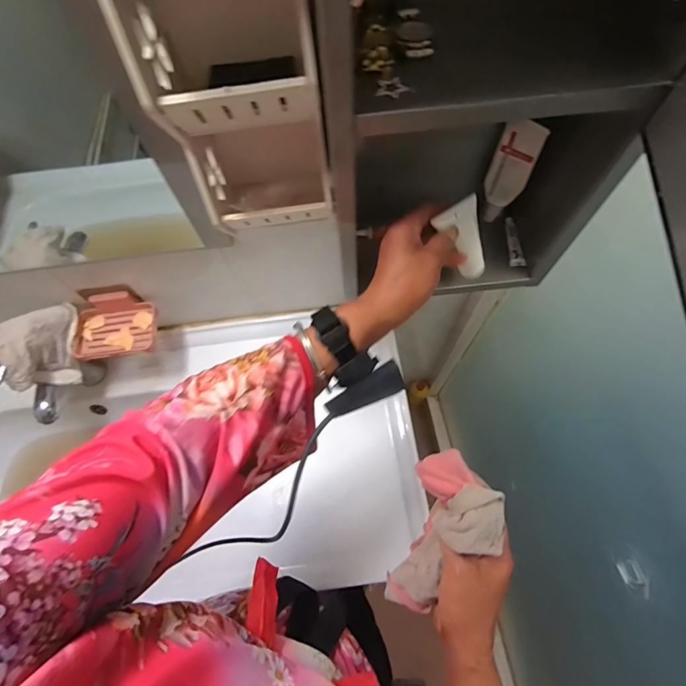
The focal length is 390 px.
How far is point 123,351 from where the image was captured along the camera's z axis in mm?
627

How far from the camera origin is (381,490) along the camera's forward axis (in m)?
0.630

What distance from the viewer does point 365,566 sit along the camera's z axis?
1.918ft

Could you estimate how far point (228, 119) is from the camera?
29.5 centimetres

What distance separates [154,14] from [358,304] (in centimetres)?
26.0

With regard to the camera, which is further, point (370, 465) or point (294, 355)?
point (370, 465)

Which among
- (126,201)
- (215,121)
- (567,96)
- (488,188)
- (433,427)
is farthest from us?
(433,427)

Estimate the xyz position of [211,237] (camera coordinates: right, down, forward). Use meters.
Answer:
(-0.179, -0.143, 0.526)

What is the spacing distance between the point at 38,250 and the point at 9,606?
23.57 inches

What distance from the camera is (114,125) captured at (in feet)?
4.481

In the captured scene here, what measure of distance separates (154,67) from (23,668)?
36.3cm

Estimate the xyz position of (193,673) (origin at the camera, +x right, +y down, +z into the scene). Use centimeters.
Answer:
(-8.8, 19.4, 22.7)

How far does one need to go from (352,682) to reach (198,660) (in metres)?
0.146

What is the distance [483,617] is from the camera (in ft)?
1.069

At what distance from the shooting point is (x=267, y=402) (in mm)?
303

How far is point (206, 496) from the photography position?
0.285m

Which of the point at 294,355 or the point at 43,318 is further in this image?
the point at 43,318

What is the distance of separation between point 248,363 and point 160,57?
239 mm

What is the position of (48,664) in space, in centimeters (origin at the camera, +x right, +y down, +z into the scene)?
(-13.5, 14.7, 17.7)

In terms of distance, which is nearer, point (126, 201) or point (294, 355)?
point (294, 355)

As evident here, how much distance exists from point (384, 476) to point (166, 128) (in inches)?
21.73

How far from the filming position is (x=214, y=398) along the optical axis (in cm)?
29.5

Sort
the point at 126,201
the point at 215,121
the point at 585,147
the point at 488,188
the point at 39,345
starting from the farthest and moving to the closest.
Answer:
the point at 126,201 > the point at 39,345 > the point at 488,188 > the point at 585,147 > the point at 215,121
